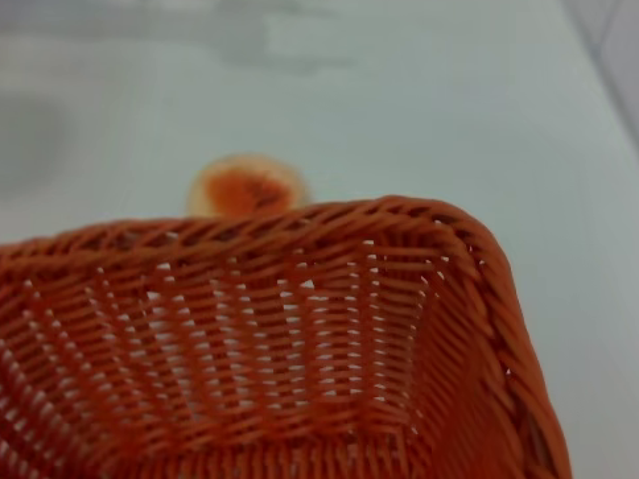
> quick q: the spot at (x=536, y=157) under 90 cm from the cam? Return a boolean.
True
> Of the spot at (x=291, y=128) and the spot at (x=590, y=473), which sits deeper in the scene?
The spot at (x=291, y=128).
> The spot at (x=556, y=173) — depth (centimetres)?
47.3 cm.
> What's the z-distance of the spot at (x=545, y=180) from the camera (centimetres)?
46.8 cm.
